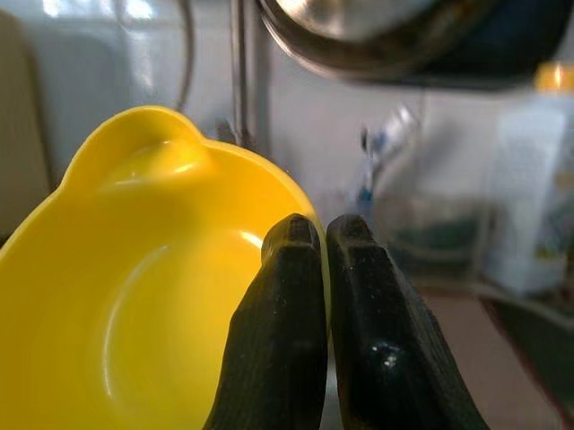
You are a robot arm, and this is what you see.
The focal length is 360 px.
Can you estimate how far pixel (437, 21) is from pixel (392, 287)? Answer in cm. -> 35.5 cm.
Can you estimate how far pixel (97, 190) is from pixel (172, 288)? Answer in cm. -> 5.1 cm.
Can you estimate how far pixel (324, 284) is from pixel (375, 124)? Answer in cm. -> 39.4 cm.
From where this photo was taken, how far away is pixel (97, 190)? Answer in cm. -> 14.6 cm.
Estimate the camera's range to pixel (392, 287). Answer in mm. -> 65 mm.
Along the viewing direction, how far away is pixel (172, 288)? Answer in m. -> 0.151 m.
